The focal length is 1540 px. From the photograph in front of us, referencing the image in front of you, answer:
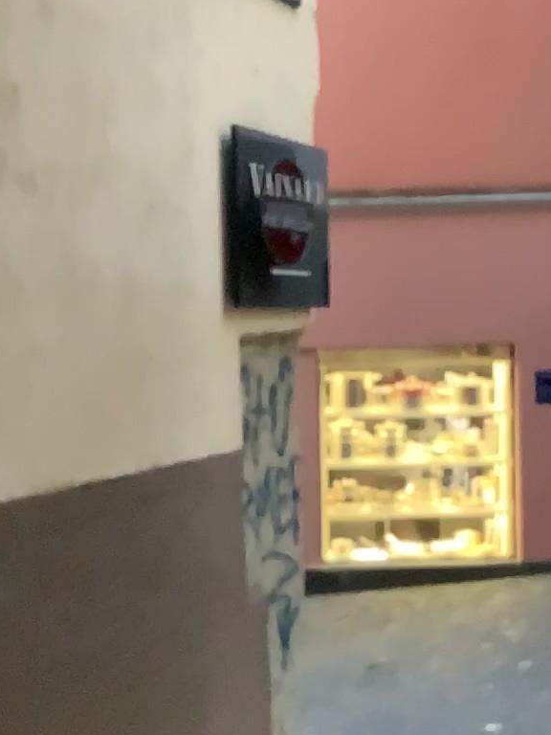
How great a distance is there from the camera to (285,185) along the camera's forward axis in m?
3.68

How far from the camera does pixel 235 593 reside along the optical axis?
3.55m

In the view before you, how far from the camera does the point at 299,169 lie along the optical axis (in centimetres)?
375

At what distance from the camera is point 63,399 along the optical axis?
107 inches

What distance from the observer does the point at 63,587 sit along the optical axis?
2720mm

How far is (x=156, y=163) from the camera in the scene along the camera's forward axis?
3122mm

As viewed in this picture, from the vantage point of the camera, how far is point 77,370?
277 centimetres

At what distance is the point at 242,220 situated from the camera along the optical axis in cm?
351
